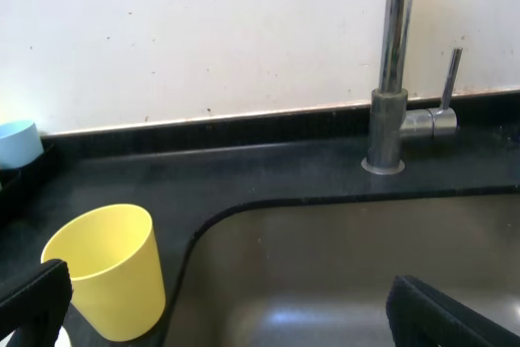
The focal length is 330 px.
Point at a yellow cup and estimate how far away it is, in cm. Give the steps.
Pixel: (104, 243)
Edges: (80, 216), (156, 321)
Apparent size = sqrt((156 - 80)^2 + (321 - 216)^2) = 130 px
Actual size: about 10.1 cm
Distance = focal length * actual size / apparent size = 330 * 10.1 / 130 = 25.6 cm
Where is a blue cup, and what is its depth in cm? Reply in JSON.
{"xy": [11, 140], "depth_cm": 45.9}
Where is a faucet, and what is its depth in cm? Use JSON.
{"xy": [396, 124], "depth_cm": 37.1}
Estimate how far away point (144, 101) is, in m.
0.497
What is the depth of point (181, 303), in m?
0.295
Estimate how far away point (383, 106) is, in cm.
36.4
